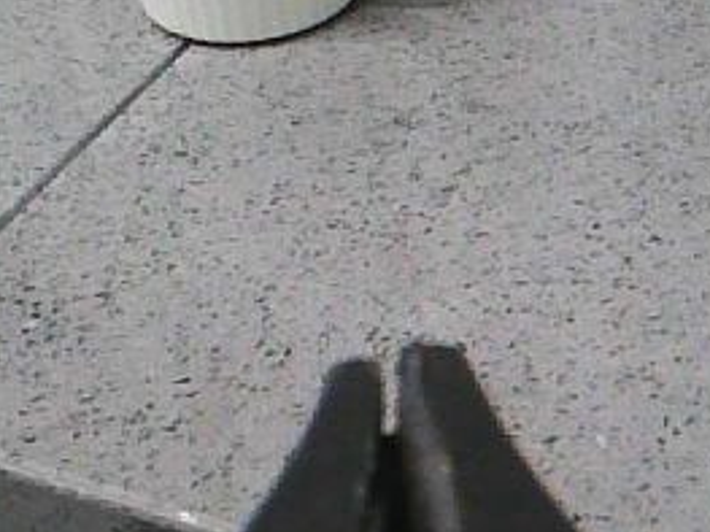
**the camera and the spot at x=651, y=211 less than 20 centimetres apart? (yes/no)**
no

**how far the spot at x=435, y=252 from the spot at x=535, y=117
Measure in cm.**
about 6.5 centimetres

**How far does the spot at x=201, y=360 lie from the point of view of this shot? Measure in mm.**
about 314 millimetres

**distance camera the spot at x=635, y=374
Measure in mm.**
about 299 millimetres

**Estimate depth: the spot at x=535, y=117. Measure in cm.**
about 37.7 centimetres

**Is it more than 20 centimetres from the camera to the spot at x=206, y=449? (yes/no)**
yes

